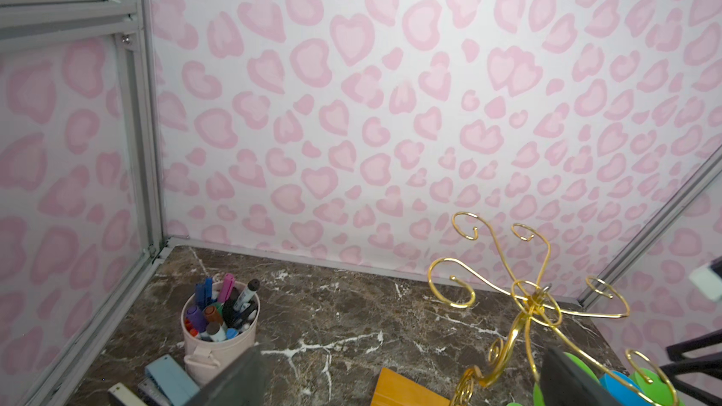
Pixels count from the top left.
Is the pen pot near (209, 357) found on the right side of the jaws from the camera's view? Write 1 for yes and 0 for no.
0
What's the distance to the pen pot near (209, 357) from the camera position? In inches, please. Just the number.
14.6
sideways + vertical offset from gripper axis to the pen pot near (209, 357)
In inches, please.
left 9.5 and down 9.8
